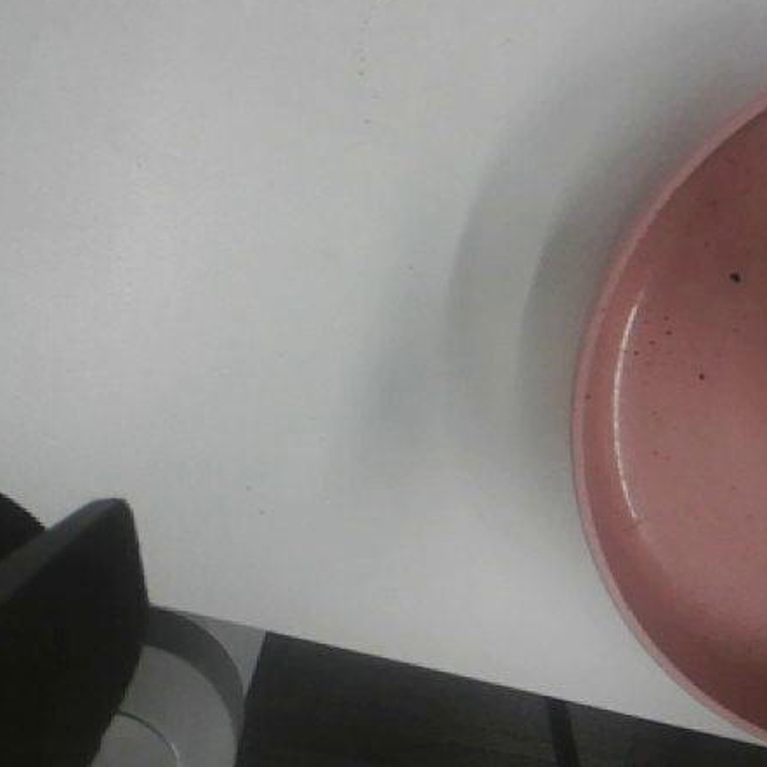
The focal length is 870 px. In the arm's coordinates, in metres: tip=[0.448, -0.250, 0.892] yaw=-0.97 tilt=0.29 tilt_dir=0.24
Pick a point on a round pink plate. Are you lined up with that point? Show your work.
Round pink plate: at (717, 455)
Where the gripper would land: (397, 384)
Gap right in the picture ≈ 0.093 m
Gap up in the picture ≈ -0.021 m
Picture right, in the arm's axes = (cos(yaw), sin(yaw)) = (cos(-0.97), sin(-0.97)) = (0.565, -0.825)
Picture up, in the arm's axes = (-sin(yaw), cos(yaw)) = (0.825, 0.565)
Move = gap right × picture right + gap up × picture up = 0.093 × (0.565, -0.825) + (-0.021) × (0.825, 0.565) = (0.035, -0.089) m
Target = tip + move = (0.448, -0.250) + (0.035, -0.089) = (0.483, -0.339) m
Distance to move = √(0.035² + (-0.089)²) = 0.096 m
Lined up (within 0.02 m)? 0.096 ≥ 0.02, so no
